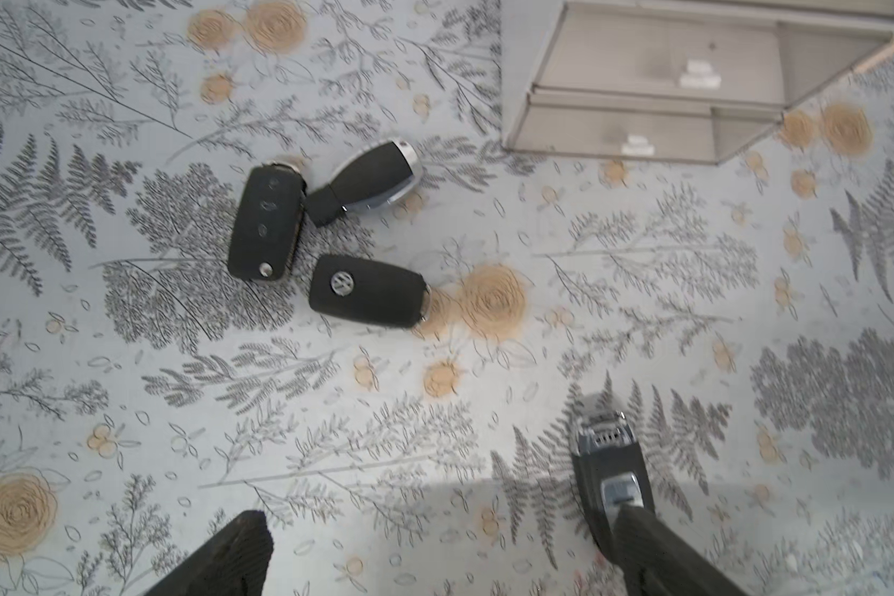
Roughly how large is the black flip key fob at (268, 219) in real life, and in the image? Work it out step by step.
True size ≈ 6.6 cm
Opposite edges: (254, 279), (282, 164)
Size in pixels = sqrt((282 - 254)^2 + (279 - 164)^2) = 118 px
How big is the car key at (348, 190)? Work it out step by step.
True size ≈ 7.3 cm
Opposite edges: (306, 210), (418, 158)
Size in pixels = sqrt((418 - 306)^2 + (210 - 158)^2) = 123 px
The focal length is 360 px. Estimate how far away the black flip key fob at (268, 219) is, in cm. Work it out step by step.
Depth = focal length * true size / size in pixels = 360 * 6.6 / 118 = 20.1 cm
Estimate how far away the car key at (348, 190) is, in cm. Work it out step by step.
Depth = focal length * true size / size in pixels = 360 * 7.3 / 123 = 21.4 cm
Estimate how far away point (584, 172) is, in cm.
24.1
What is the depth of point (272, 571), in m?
0.196
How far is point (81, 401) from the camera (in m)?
0.199
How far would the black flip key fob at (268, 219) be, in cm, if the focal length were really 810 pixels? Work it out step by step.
Depth = focal length * true size / size in pixels = 810 * 6.6 / 118 = 45.3 cm
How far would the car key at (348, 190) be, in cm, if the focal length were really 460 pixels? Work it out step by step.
Depth = focal length * true size / size in pixels = 460 * 7.3 / 123 = 27.3 cm
